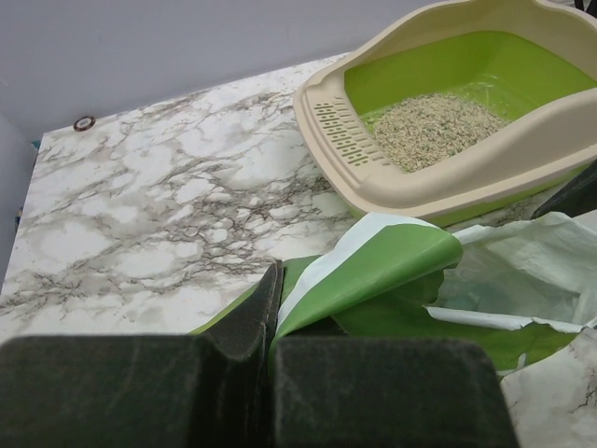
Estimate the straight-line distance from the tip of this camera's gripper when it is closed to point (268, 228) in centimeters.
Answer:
32.9

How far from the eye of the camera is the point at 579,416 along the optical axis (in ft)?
1.03

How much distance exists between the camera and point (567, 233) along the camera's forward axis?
0.546 feet

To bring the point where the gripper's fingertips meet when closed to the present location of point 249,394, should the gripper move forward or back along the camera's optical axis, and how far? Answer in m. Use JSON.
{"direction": "back", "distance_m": 0.097}

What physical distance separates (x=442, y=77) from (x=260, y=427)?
615mm

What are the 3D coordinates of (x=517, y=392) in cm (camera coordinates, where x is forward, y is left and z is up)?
(33.0, -19.8, -15.0)

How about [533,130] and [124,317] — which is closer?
[533,130]

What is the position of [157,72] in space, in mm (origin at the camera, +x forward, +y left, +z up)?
(651, 258, 280)

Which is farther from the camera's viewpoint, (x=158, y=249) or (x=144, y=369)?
(x=158, y=249)

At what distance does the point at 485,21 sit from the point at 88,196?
2.095 feet

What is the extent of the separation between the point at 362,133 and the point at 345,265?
14.01 inches

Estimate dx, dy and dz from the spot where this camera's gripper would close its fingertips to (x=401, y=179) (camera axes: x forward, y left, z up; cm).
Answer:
(21.1, -10.6, 6.7)

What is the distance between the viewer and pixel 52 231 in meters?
0.52

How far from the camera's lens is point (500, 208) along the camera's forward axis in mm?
447

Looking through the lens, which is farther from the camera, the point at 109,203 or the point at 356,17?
the point at 356,17

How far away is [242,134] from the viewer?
592mm

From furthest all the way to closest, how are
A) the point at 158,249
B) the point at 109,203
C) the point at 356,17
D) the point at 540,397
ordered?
the point at 356,17, the point at 109,203, the point at 158,249, the point at 540,397

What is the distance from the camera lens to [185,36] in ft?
2.03

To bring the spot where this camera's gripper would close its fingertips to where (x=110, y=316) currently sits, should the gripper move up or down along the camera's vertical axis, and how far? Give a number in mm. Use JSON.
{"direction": "down", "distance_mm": 86}

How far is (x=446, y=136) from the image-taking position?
0.49 meters

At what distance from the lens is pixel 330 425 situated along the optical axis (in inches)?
1.17

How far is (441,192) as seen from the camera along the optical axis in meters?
0.36

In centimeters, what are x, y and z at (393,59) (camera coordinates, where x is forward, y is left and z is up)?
(52.6, -13.4, 24.5)

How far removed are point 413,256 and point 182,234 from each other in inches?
17.12

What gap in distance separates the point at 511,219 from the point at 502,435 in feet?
1.54

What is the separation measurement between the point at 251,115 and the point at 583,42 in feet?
1.50

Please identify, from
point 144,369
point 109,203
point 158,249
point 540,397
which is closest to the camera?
point 144,369
